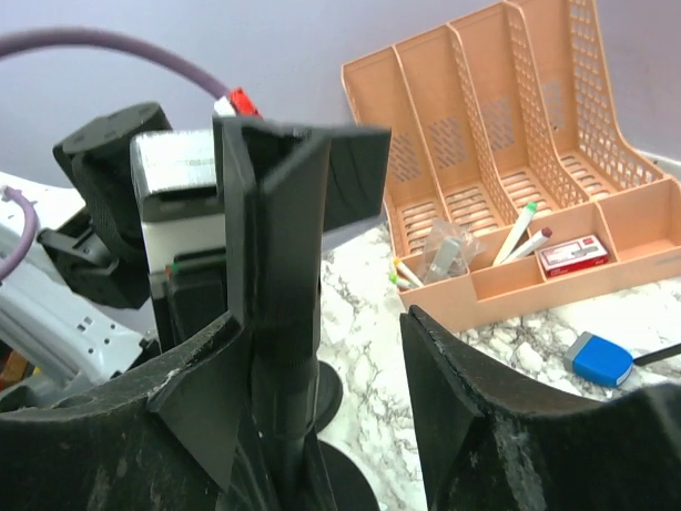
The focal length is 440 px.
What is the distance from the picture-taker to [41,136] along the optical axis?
65.3cm

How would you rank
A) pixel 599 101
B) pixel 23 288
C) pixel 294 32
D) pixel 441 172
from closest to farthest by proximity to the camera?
pixel 23 288, pixel 599 101, pixel 294 32, pixel 441 172

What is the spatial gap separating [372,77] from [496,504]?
0.67 m

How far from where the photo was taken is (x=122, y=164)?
8.90 inches

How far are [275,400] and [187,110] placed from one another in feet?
2.06

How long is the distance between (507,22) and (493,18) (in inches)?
0.85

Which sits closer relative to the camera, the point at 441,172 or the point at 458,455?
the point at 458,455

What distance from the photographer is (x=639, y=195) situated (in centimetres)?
49.2

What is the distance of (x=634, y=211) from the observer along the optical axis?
0.50 meters

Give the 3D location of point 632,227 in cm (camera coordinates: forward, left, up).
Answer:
(51.6, -35.1, 3.3)

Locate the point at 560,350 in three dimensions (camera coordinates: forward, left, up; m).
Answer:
(0.468, -0.239, -0.104)

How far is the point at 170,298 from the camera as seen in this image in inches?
7.10

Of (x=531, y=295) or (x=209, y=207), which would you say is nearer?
(x=209, y=207)

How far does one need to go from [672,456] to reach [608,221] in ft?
1.84

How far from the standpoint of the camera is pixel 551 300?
0.51m

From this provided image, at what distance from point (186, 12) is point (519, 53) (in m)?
0.47

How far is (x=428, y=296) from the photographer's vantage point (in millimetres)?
504

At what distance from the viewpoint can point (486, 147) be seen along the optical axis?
2.043 ft

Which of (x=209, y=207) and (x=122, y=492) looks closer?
(x=122, y=492)

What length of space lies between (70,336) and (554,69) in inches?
28.81

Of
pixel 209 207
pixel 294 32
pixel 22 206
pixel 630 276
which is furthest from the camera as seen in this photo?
pixel 294 32

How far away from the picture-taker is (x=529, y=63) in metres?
0.59

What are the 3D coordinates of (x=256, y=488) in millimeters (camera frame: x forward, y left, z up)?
(181, 35, -98)
